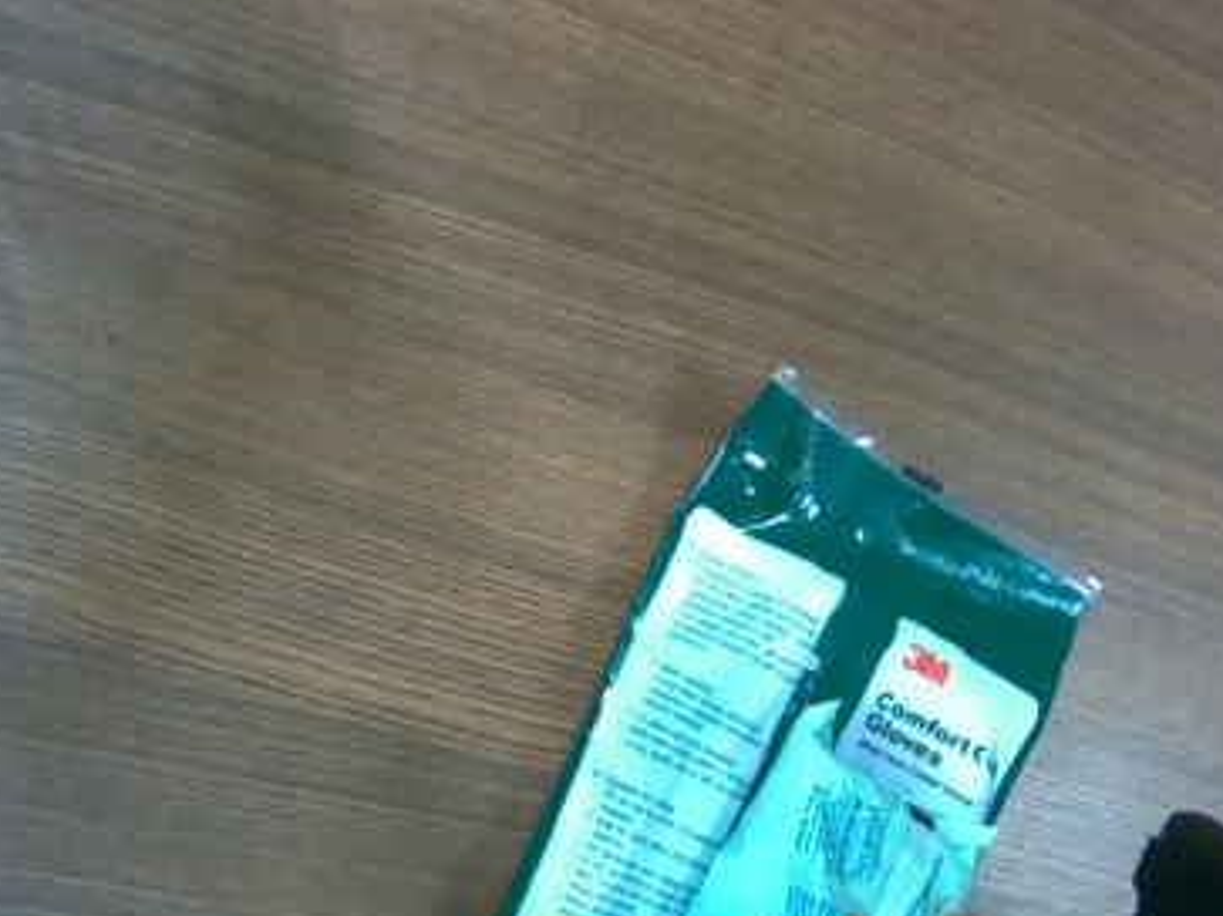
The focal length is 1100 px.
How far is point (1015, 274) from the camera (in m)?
0.35
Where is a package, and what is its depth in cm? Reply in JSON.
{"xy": [840, 601], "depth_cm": 31.3}
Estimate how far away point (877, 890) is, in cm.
28.1
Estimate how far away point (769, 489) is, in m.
0.31
